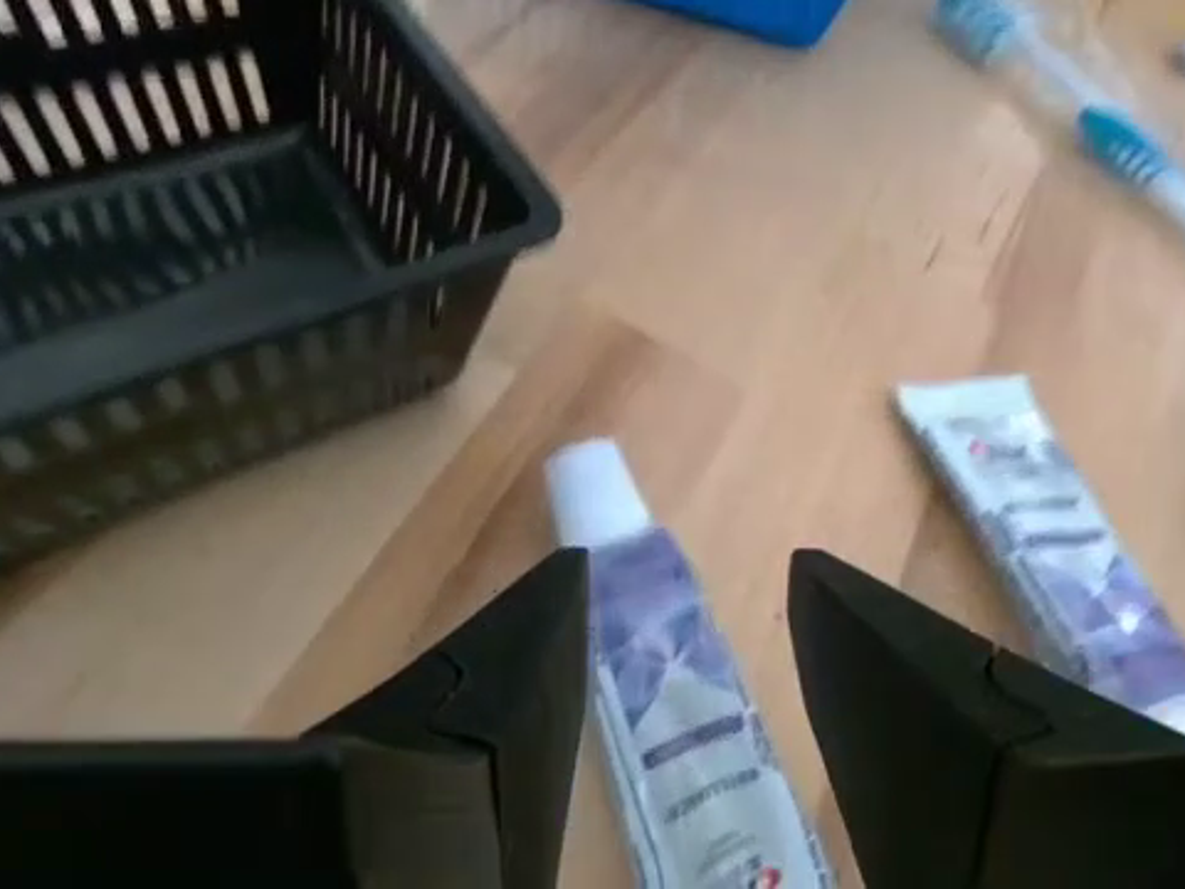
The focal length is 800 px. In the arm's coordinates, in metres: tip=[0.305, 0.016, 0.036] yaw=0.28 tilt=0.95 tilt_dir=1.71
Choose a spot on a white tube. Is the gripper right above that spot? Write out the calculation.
White tube: pixel (660, 665)
Spot straight below the gripper: (651, 658)
Gap right in the picture: about 0.002 m
Gap up in the picture: about -0.002 m
Picture right, in the arm's axes = (cos(yaw), sin(yaw)) = (cos(0.28), sin(0.28)) = (0.961, 0.276)
Picture up, in the arm's axes = (-sin(yaw), cos(yaw)) = (-0.276, 0.961)
Move = gap right * picture right + gap up * picture up = 0.002 * (0.961, 0.276) + (-0.002) * (-0.276, 0.961) = (0.002, -0.001) m
Target = tip + move = (0.305, 0.016) + (0.002, -0.001) = (0.307, 0.015) m
Length of the move = sqrt(0.002^2 + (-0.001)^2) = 0.002 m
Lined up (within 0.02 m)? 0.002 < 0.02, so yes
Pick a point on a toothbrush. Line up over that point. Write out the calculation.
Toothbrush: pixel (1171, 183)
Spot straight below the gripper: (651, 658)
Gap right in the picture: about 0.164 m
Gap up in the picture: about 0.157 m
Picture right, in the arm's axes = (cos(yaw), sin(yaw)) = (cos(0.28), sin(0.28)) = (0.961, 0.276)
Picture up, in the arm's axes = (-sin(yaw), cos(yaw)) = (-0.276, 0.961)
Move = gap right * picture right + gap up * picture up = 0.164 * (0.961, 0.276) + 0.157 * (-0.276, 0.961) = (0.114, 0.196) m
Target = tip + move = (0.305, 0.016) + (0.114, 0.196) = (0.419, 0.212) m
Length of the move = sqrt(0.114^2 + 0.196^2) = 0.227 m
Lined up already (within 0.02 m)? 0.227 >= 0.02, so no
